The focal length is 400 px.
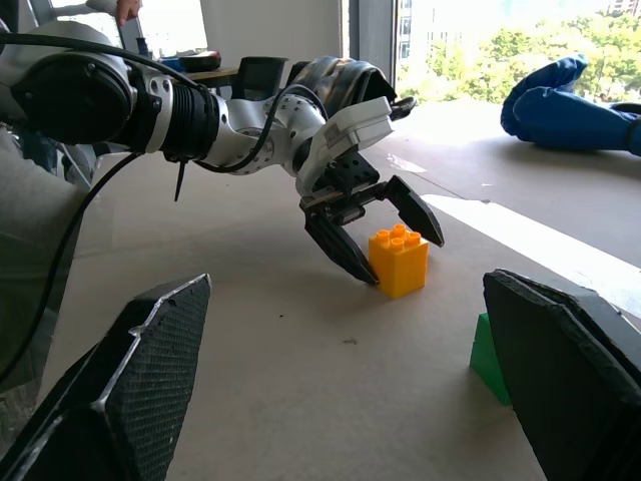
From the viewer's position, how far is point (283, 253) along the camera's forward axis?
342 mm

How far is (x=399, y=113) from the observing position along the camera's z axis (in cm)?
32.9

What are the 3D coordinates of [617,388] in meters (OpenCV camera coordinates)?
(0.045, 0.022, 0.058)

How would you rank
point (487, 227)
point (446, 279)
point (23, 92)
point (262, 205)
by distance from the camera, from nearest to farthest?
point (23, 92), point (446, 279), point (487, 227), point (262, 205)

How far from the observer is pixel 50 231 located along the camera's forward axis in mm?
541

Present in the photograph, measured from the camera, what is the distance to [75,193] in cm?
58.3

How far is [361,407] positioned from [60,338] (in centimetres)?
21.0

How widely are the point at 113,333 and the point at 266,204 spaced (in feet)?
1.212

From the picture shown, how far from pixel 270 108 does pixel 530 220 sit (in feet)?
0.839

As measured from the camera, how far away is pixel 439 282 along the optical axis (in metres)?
0.294

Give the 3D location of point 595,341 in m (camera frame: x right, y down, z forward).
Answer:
(0.046, 0.017, 0.064)

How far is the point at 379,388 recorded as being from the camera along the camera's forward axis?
0.215m

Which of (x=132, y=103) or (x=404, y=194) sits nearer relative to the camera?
(x=132, y=103)

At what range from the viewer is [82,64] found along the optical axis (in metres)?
0.238

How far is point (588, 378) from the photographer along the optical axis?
0.063 metres

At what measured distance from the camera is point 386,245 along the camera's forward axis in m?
0.275

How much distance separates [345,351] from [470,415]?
77 millimetres

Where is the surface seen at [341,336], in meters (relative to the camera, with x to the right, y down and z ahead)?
(0.017, 0.061, 0.252)

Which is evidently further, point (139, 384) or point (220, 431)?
point (220, 431)

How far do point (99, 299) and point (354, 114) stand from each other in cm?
23.7

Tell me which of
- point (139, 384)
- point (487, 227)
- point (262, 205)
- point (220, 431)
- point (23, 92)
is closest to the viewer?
point (139, 384)

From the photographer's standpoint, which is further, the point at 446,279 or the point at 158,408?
the point at 446,279

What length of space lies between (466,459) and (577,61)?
1.853 feet
